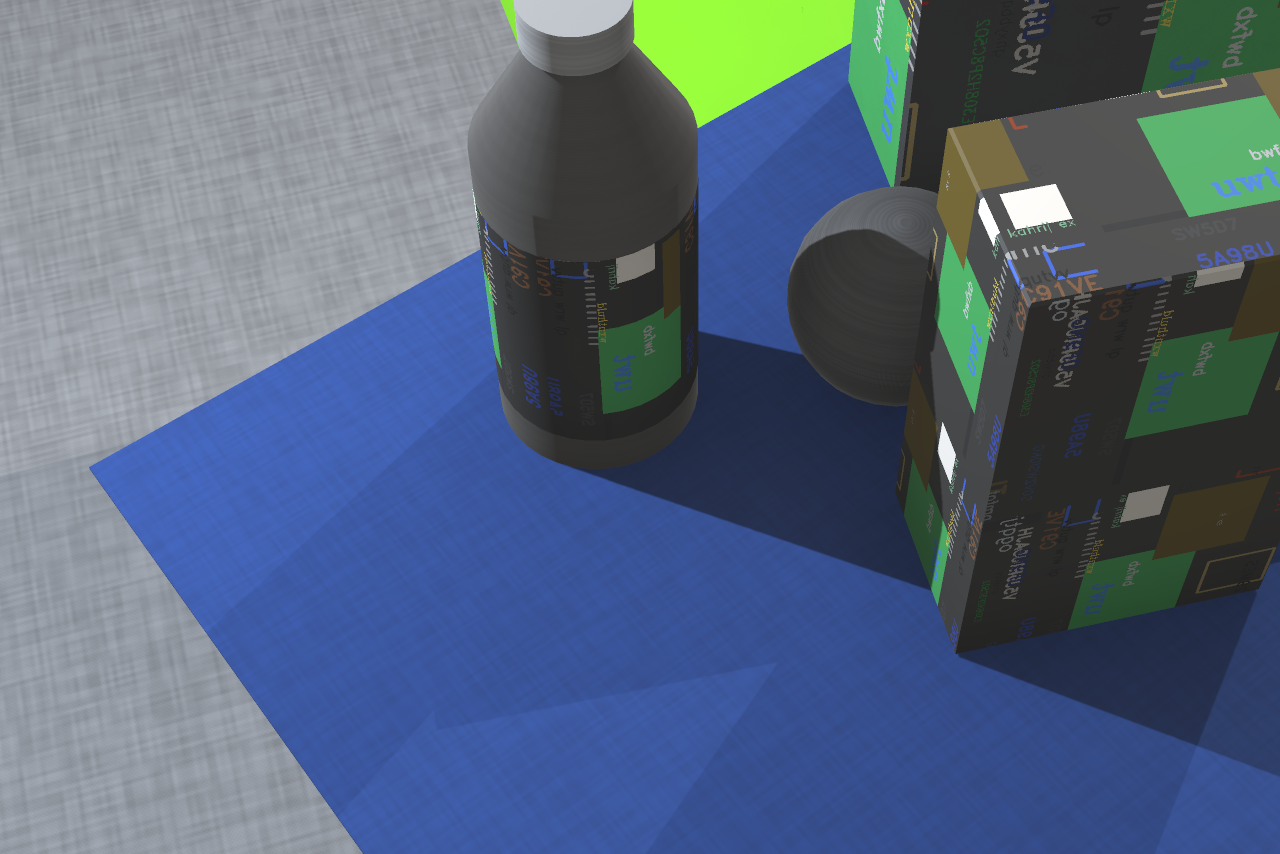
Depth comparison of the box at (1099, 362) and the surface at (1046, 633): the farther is the surface at (1046, 633).
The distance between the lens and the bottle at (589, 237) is 20.3in.
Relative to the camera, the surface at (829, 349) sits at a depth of 22.7in.
